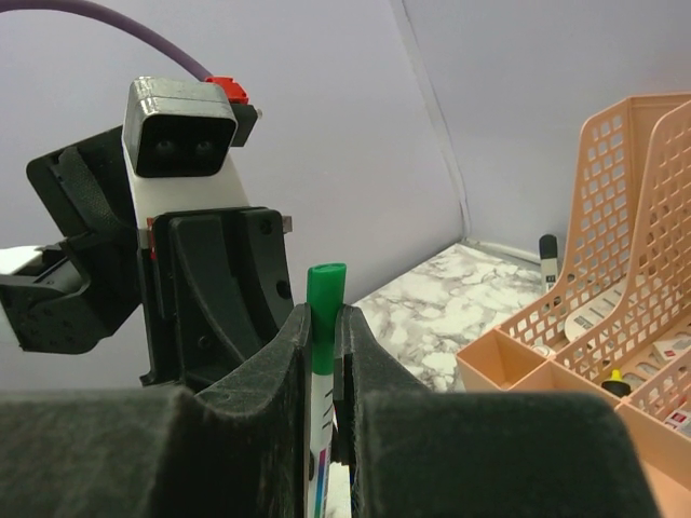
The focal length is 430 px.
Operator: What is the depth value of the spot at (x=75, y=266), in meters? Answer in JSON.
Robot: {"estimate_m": 0.272}
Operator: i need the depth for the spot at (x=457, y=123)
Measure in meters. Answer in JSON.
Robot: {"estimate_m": 0.804}
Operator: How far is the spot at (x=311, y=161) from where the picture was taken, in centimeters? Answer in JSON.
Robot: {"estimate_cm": 76.9}
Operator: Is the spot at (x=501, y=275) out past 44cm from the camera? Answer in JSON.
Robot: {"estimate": true}
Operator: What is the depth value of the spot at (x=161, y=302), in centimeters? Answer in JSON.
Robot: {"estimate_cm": 19.7}
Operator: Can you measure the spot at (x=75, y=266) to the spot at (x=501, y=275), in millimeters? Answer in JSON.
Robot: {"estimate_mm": 661}
